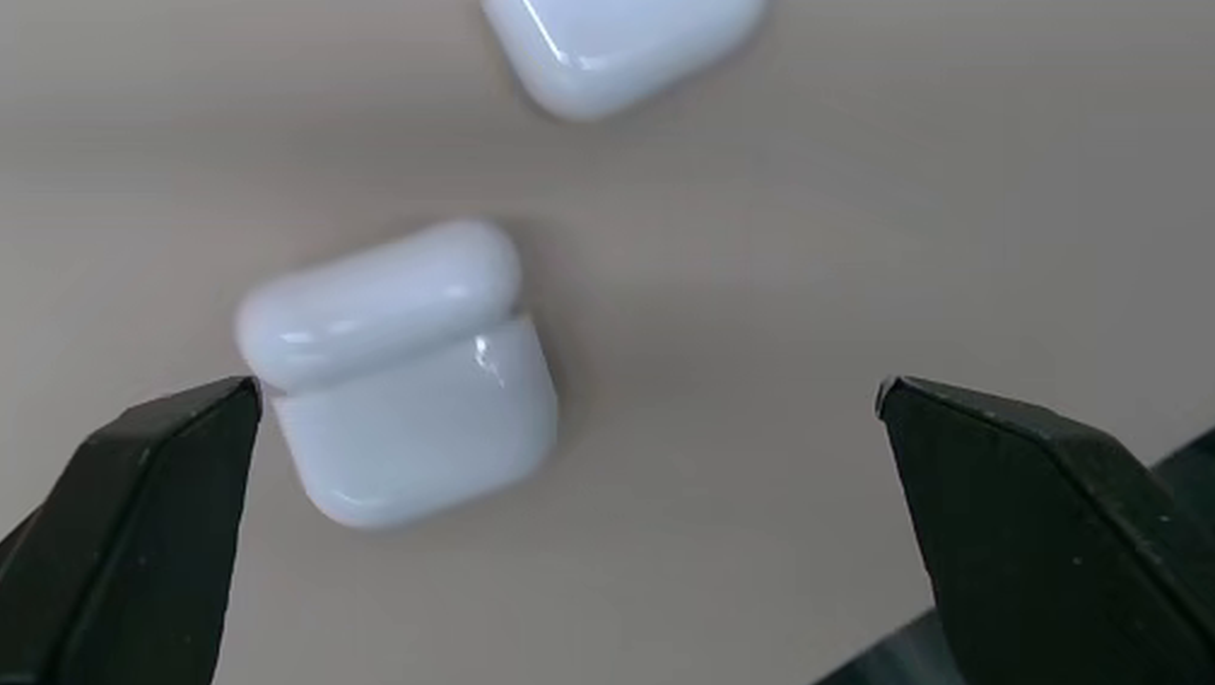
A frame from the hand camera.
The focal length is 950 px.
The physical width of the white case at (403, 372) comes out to 0.05 m.
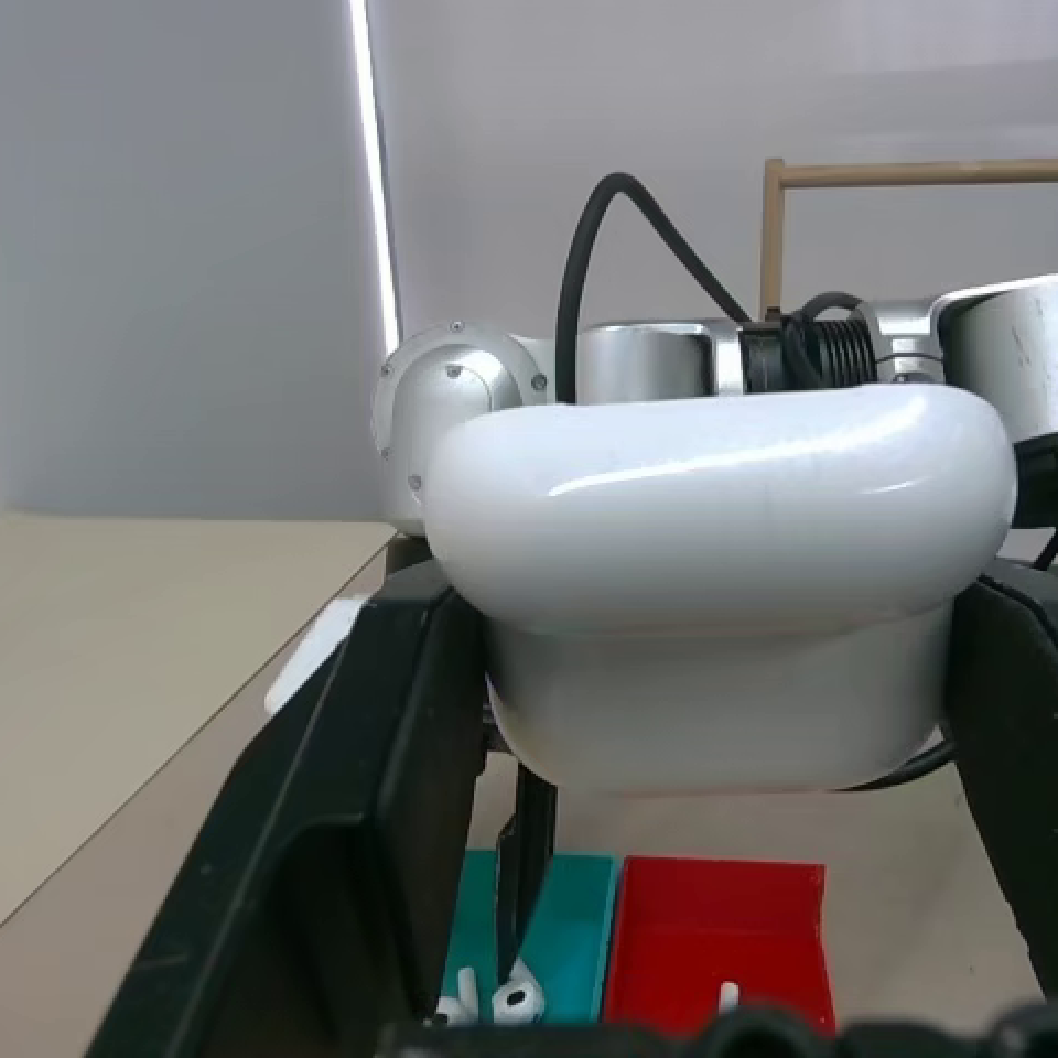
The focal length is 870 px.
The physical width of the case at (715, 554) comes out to 0.05 m.
